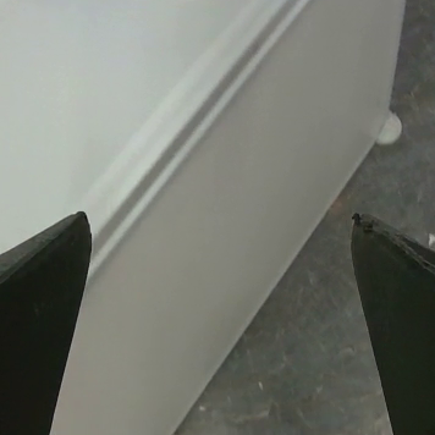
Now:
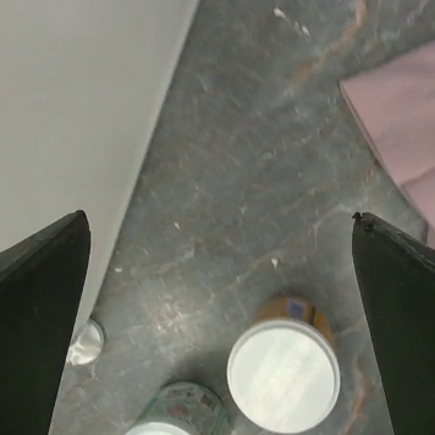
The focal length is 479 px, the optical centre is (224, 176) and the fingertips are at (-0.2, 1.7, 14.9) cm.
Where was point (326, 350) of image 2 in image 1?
out of view
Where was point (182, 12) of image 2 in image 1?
[310, 224]
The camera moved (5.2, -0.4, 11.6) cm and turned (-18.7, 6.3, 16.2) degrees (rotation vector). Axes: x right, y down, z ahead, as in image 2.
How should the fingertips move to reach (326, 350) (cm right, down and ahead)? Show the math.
In image 1: out of view, so can't triangulate
Depth ≈ 27.6 cm
Right of the camera = (x - centre x) * depth / focal length = (326 - 224) * 27.6 / 479 = 5.9 cm
Down from the camera = (y - centre y) * depth / focal length = (350 - 176) * 27.6 / 479 = 10.0 cm
From the fingertips = (right, down, depth) - fingertips = (5.9, 10.0, 27.6) - (-0.2, 1.7, 14.9) = (6.1, 8.3, 12.7) cm
Is that point where the fingertips would close? no
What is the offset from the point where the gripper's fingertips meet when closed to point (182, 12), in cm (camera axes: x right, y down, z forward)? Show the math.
In image 1: (310, 224)
Lens distortion: small
With the camera's turn undone = (310, 224) rotated by (18.7, -6.3, -16.2) degrees = (246, 49)
Parallax in x = 246 - 182 = 64 px
Pixels from centre = 246 - 224 = 22 px
Depth = (focal length * move right - pixels from centre * move ahead) / parallax = (479 * 5.2 - 22 * 11.6) / 64 = (2490.8 - 255.2) / 64 = 2235.6 / 64 = 34.9 cm
Right of the camera = (x - centre x) * depth / focal length = (182 - 224) * 34.9 / 479 = -3.1 cm
Down from the camera = (y - centre y) * depth / focal length = (12 - 176) * 34.9 / 479 = -11.9 cm
From the fingertips = (right, down, depth) - fingertips = (-3.1, -11.9, 34.9) - (-0.2, 1.7, 14.9) = (-2.9, -13.6, 20.0) cm
Is that point where the fingertips would close? no
